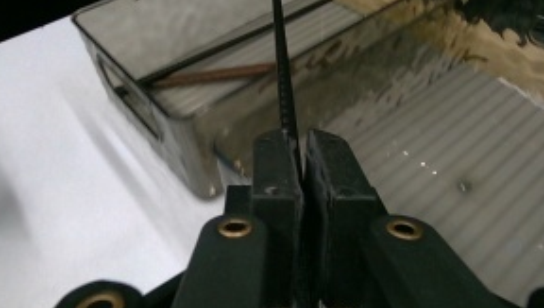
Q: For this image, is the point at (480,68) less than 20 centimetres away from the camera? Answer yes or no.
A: No
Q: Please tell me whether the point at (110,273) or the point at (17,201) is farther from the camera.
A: The point at (17,201)
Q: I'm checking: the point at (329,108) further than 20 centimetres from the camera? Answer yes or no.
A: Yes
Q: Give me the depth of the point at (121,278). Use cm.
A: 23.4 centimetres
